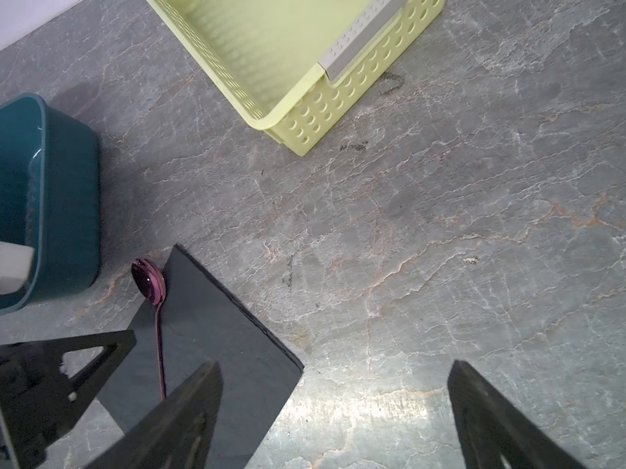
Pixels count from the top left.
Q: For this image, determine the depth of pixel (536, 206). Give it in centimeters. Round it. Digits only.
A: 20
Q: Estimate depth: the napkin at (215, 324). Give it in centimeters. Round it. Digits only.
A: 29
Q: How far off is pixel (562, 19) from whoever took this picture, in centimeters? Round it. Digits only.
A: 20
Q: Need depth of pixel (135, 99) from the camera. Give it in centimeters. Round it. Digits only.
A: 38
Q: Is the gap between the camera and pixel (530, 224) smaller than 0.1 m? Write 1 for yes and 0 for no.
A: 0
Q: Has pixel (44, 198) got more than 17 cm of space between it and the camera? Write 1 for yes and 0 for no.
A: 1
